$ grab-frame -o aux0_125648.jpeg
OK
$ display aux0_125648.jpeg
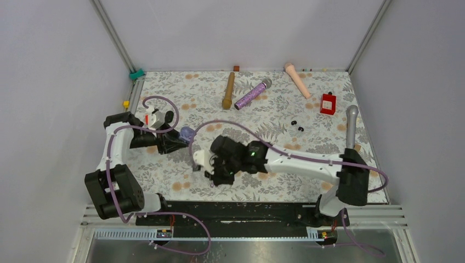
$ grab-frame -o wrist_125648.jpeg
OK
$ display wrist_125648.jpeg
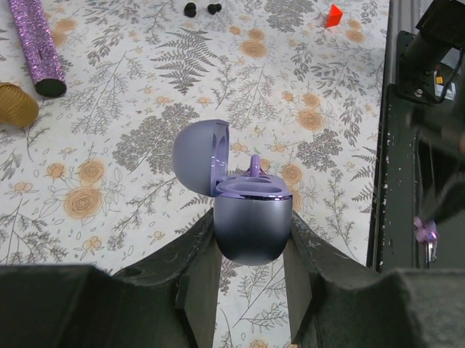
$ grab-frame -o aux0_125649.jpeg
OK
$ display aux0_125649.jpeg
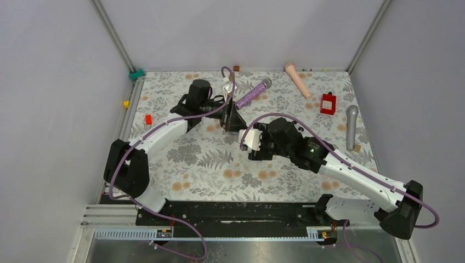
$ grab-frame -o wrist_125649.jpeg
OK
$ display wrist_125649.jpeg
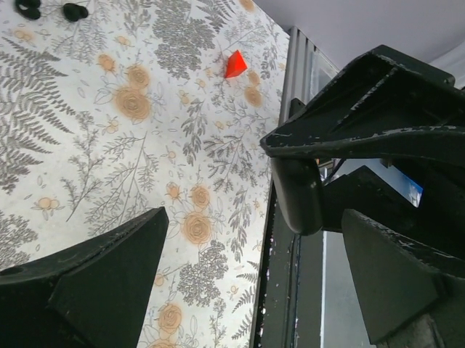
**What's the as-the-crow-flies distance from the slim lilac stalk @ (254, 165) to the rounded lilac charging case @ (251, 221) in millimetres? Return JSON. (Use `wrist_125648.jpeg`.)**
{"answer_mm": 43}

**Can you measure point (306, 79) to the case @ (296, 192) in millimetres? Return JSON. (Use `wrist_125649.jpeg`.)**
{"answer_mm": 552}

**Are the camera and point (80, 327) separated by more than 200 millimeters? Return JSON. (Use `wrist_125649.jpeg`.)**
{"answer": false}

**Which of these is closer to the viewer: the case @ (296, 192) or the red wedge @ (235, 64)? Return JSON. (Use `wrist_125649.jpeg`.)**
{"answer": "case"}

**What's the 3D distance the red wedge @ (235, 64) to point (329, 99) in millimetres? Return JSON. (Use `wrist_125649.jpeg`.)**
{"answer_mm": 360}

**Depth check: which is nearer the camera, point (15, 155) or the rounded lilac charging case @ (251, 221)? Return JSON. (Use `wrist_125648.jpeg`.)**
{"answer": "rounded lilac charging case @ (251, 221)"}

